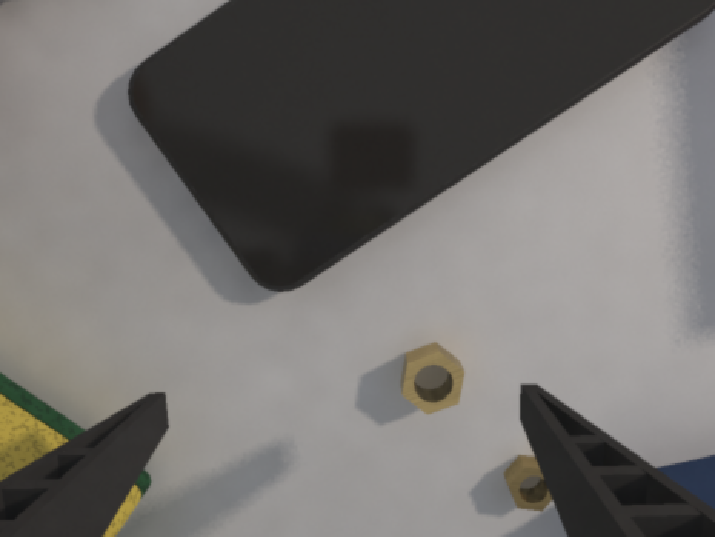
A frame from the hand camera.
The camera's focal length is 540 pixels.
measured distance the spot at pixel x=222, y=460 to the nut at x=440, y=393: 68 mm
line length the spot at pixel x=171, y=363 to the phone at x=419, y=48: 111 mm
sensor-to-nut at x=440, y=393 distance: 155 mm
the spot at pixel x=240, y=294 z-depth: 155 mm
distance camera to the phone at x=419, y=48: 132 mm
